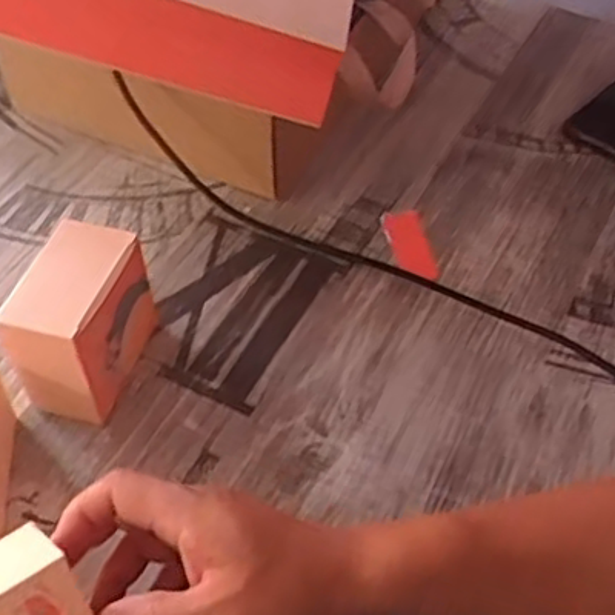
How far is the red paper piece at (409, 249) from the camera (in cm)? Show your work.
Edges: (405, 210), (431, 280)
True span ≈ 5.5 cm
Apparent span = √((431 − 405)² + (280 − 210)²) = 75 px
Focal length ≈ 870 px
Depth = focal length × true span ÷ apparent span = 870 × 5.5 ÷ 75 = 63.8 cm
